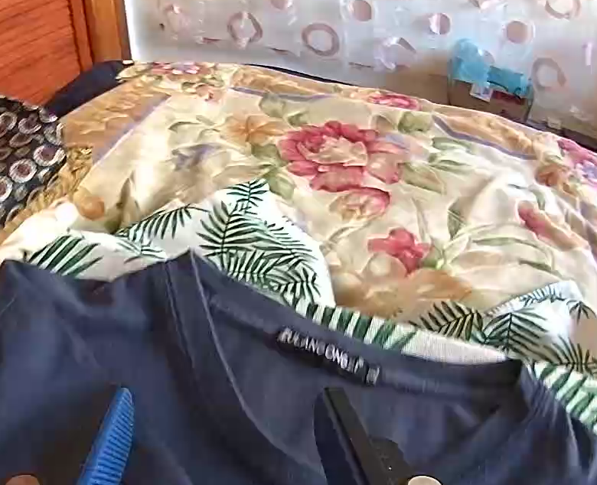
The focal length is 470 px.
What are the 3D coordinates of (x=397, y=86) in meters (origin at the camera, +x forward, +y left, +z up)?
(1.819, -0.401, 0.611)

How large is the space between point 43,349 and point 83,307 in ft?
0.098

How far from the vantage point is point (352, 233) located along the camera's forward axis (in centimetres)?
69.9

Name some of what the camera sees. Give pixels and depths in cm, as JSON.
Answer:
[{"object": "dark woven label", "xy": [323, 357], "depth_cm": 19.8}]

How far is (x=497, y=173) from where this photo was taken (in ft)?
2.962

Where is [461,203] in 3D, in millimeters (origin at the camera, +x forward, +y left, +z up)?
(806, -284, 69)

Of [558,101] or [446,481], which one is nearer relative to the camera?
[446,481]

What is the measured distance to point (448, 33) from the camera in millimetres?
1644

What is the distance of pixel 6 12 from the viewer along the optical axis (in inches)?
31.39

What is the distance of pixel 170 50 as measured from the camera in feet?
6.558

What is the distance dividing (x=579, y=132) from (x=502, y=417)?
183.9cm

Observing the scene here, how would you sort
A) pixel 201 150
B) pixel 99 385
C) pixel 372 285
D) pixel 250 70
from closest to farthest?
pixel 99 385, pixel 372 285, pixel 201 150, pixel 250 70

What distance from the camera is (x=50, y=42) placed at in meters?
0.959

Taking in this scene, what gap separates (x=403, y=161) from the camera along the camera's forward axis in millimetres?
904

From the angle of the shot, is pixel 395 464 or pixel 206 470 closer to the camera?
pixel 395 464

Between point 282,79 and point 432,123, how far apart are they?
38.7 cm

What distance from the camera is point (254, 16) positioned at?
71.23 inches

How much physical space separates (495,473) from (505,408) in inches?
1.19
